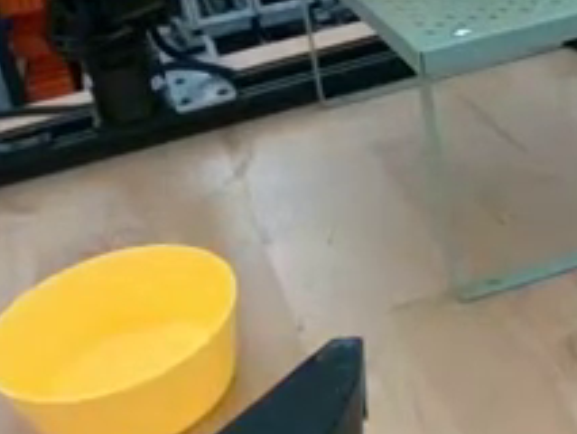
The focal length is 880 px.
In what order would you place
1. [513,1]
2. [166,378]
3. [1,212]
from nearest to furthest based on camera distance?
[166,378]
[513,1]
[1,212]

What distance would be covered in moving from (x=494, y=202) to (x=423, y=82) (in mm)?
155

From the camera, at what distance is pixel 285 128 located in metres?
0.696

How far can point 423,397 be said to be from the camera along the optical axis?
1.275 ft

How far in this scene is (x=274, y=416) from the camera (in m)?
0.081

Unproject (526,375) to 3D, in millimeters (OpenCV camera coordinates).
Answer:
(108, 71, 385)

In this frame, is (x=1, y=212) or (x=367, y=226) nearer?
(x=367, y=226)

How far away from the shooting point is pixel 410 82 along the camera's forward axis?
0.729m

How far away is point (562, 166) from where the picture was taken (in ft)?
1.795

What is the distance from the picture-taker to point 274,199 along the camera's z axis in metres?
0.594

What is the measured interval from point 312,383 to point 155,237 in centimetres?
50.2

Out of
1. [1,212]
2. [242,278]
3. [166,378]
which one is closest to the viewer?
[166,378]

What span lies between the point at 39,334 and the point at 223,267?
9.8 cm

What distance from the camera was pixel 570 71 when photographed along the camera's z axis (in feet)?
2.248

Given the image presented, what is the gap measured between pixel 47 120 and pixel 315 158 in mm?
251

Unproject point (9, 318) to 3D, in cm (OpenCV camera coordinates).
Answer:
(-13.2, 4.9, 43.8)

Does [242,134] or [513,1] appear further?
[242,134]

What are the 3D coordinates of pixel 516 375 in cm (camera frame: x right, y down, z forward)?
(10.3, 7.2, 38.7)

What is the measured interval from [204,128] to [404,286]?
305 millimetres

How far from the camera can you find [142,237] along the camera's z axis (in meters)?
0.587

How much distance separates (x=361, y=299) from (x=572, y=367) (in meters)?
0.125

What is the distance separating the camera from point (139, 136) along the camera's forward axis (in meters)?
0.713

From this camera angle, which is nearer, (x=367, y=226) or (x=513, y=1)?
(x=513, y=1)
